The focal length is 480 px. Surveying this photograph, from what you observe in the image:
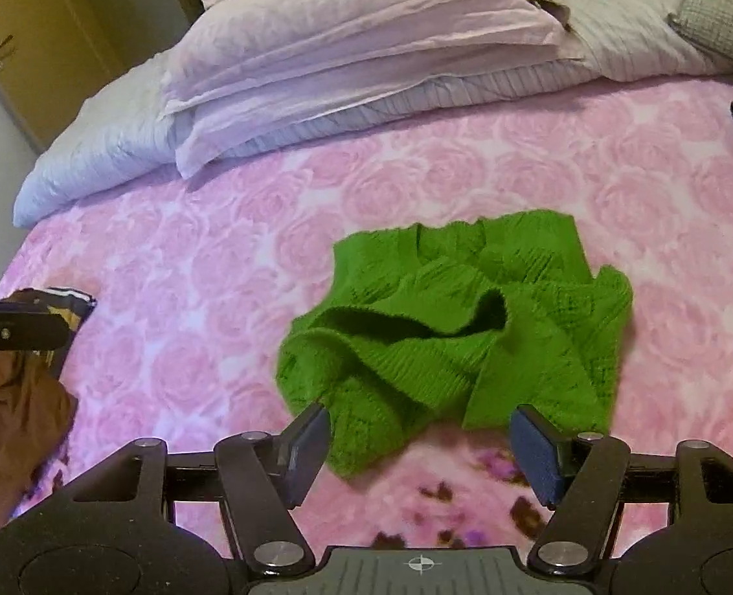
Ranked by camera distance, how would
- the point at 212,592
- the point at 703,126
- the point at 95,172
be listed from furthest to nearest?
the point at 95,172, the point at 703,126, the point at 212,592

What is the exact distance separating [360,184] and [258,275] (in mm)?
221

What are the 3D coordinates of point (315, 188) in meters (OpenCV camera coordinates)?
(-0.089, -0.182, 0.792)

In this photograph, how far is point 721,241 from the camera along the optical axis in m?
0.49

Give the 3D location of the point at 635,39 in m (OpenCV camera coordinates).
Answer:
(0.463, -0.463, 0.661)

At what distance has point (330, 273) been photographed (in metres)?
0.67

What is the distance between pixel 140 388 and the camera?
2.108 feet

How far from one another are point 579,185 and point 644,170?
0.11 metres

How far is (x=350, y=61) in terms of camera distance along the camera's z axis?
742 mm

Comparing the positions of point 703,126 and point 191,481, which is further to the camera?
point 703,126

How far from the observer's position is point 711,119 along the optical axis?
24.35 inches

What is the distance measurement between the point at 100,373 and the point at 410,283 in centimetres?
53.1

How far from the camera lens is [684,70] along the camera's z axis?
674 mm

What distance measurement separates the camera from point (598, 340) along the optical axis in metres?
0.43

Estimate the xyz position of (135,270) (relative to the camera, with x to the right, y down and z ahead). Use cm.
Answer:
(-43.5, -5.0, 82.4)

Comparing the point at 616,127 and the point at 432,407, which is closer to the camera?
the point at 432,407

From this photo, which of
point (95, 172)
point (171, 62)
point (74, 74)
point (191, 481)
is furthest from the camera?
point (74, 74)

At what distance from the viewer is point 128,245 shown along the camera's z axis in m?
0.88

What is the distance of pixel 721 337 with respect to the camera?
0.42 meters

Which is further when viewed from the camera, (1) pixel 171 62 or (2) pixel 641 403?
(1) pixel 171 62

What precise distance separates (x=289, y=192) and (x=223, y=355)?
32.0 cm

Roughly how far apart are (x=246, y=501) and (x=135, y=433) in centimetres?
62.2

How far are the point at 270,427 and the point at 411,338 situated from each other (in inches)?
8.06
